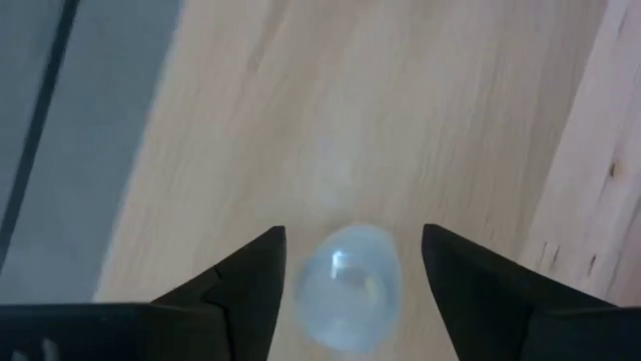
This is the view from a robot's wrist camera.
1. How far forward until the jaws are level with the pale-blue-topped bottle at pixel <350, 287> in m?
For the fingertips to be even with the pale-blue-topped bottle at pixel <350, 287>, the arm must advance 0.023 meters.
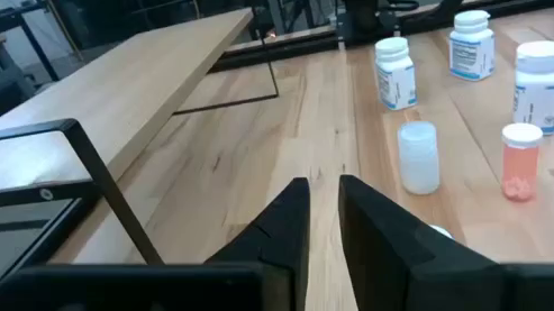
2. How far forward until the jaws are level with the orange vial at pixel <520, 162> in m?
For the fingertips to be even with the orange vial at pixel <520, 162>, the arm must advance 0.158 meters.
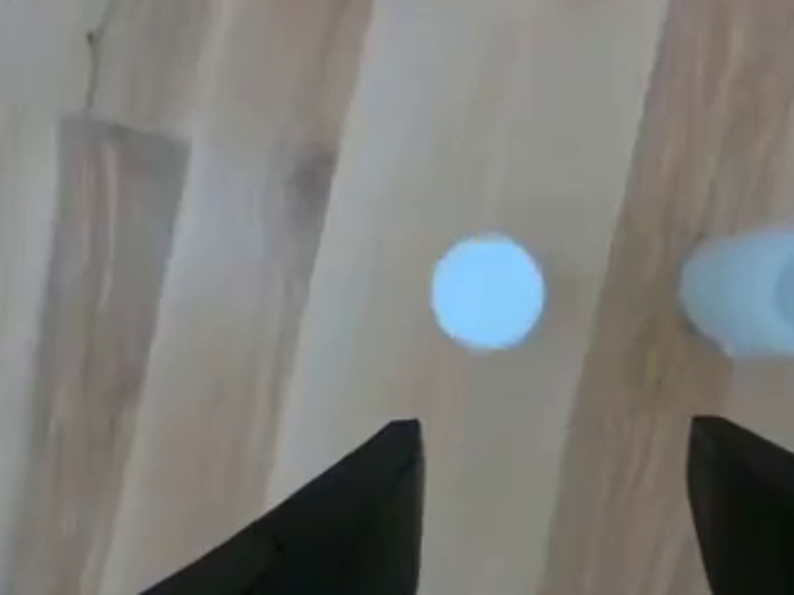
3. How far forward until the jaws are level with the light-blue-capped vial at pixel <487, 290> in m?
For the fingertips to be even with the light-blue-capped vial at pixel <487, 290>, the arm must advance 0.079 meters.
